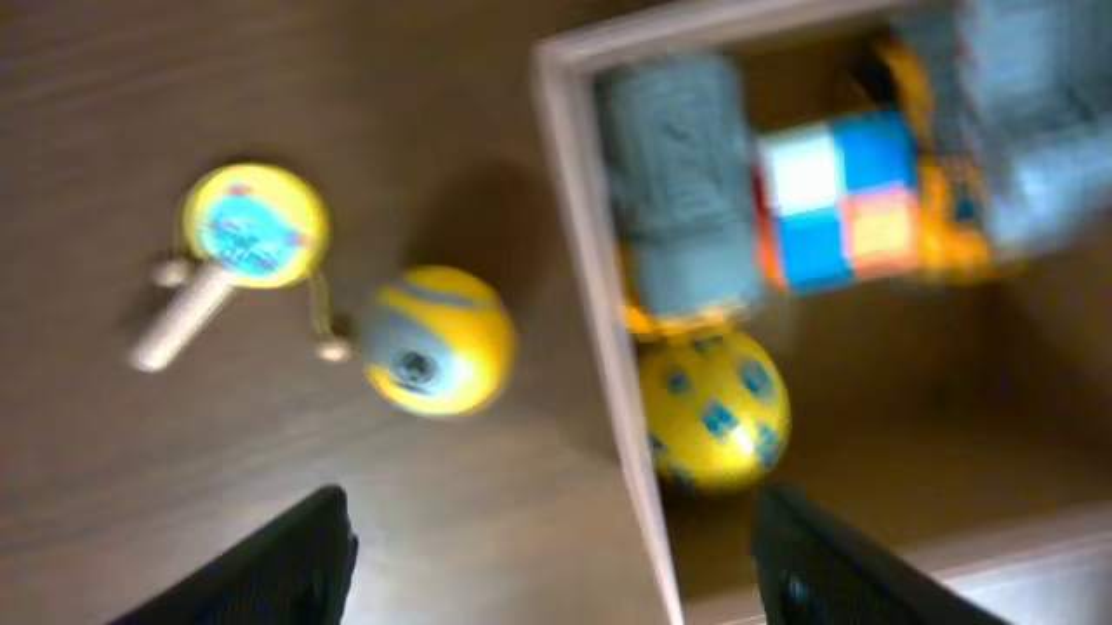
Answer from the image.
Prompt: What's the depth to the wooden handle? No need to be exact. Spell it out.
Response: two hundred thirty-three millimetres

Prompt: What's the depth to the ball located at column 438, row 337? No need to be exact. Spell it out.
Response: two hundred three millimetres

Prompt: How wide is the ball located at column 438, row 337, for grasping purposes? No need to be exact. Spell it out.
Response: fifty-five millimetres

